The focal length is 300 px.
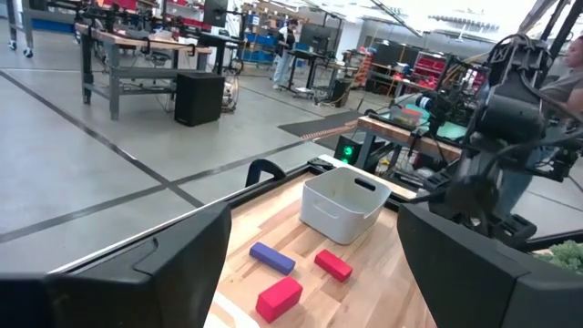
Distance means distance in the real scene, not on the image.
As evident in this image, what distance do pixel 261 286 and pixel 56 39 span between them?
6.389 meters

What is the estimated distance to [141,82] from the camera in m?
3.616

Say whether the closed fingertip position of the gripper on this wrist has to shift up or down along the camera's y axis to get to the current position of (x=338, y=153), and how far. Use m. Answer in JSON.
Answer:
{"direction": "up", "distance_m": 0.149}

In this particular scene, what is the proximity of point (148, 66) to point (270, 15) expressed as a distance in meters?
2.546

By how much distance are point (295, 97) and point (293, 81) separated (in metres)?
0.338

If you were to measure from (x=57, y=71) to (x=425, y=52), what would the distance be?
540.5 centimetres

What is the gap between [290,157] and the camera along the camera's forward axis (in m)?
3.278

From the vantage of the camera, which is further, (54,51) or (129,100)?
(54,51)

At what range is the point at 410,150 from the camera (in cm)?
180.6

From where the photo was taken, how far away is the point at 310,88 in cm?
565.9

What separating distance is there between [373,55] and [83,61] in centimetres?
409.0

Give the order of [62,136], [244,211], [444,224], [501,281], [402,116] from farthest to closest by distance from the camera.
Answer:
[62,136], [402,116], [244,211], [444,224], [501,281]

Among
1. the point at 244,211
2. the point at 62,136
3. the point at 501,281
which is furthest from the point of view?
the point at 62,136

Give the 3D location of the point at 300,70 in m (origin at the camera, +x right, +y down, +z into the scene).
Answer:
(0.128, -1.873, 5.743)

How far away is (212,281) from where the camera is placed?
0.290ft

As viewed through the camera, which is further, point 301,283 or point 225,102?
point 225,102

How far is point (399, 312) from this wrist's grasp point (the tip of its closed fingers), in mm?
429

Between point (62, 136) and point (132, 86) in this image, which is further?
point (132, 86)

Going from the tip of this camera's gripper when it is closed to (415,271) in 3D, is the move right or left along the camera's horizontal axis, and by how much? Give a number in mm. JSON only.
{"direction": "right", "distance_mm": 30}

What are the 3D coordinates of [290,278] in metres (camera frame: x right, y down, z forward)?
(-0.005, 0.161, 0.427)

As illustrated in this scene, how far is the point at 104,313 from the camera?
1.68 inches

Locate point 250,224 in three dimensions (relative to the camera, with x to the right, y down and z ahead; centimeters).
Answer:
(-8.3, 11.2, 57.3)

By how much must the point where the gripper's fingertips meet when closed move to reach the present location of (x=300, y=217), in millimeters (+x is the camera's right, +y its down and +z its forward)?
(4, 87, 515)

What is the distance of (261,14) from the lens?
16.463 ft

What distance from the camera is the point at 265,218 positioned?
0.603 m

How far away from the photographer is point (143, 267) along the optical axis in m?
0.060

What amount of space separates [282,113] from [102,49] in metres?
2.520
